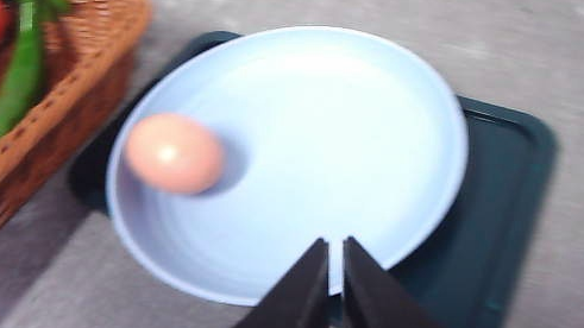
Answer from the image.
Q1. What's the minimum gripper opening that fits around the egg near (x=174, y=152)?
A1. A gripper closing on the egg near (x=174, y=152) needs an opening of about 5.4 cm.

